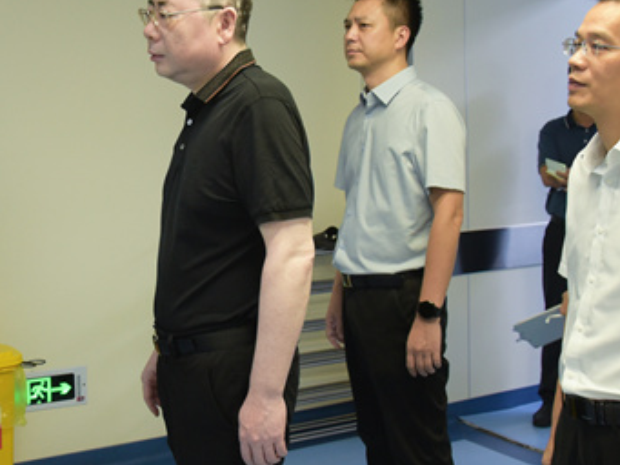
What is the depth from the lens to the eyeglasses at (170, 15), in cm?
182.5
